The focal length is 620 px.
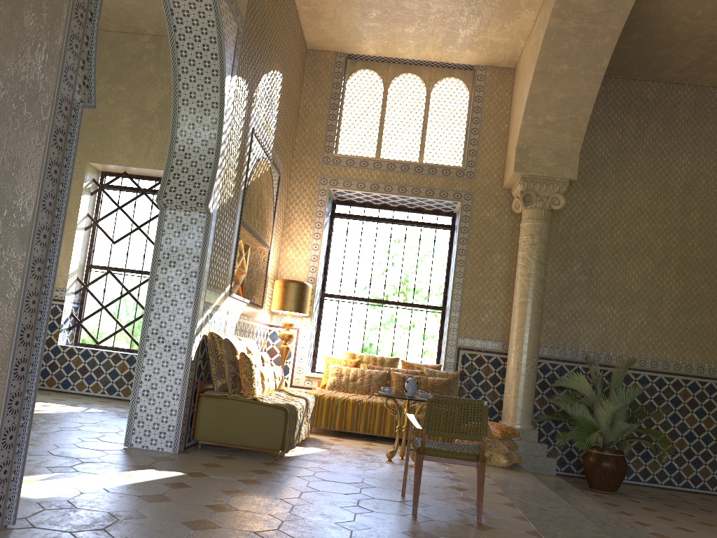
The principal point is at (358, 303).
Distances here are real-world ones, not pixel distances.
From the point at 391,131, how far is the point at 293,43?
279cm

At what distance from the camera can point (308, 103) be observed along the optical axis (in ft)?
43.8

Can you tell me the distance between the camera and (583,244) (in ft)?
42.0

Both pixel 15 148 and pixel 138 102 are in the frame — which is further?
pixel 138 102

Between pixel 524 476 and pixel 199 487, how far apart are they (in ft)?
17.4

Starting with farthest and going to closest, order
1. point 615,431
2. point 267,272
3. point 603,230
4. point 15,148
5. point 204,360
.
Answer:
point 603,230 → point 267,272 → point 615,431 → point 204,360 → point 15,148

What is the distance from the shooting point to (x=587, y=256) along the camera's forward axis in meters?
12.8

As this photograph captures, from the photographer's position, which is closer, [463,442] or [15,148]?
[15,148]

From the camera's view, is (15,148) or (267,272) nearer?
(15,148)

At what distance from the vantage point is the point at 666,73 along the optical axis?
12686 mm

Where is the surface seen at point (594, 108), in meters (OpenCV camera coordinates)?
(4.96, -4.11, 13.05)

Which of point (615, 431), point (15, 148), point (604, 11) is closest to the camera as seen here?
point (15, 148)

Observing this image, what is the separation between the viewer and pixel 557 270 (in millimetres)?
12784

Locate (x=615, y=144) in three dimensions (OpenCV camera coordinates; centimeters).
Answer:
(537, -332, 1297)

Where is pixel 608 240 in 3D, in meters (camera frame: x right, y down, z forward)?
(5.15, -1.30, 12.79)

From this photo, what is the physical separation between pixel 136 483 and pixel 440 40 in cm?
1024

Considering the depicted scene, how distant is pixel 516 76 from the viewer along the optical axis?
12908 millimetres

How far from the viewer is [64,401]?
38.2 feet

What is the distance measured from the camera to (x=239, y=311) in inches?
403

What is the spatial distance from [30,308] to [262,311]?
301 inches

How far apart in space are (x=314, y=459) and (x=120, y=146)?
8668mm

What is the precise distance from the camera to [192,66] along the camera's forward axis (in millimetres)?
7950

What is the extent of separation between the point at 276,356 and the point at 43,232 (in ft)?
28.4
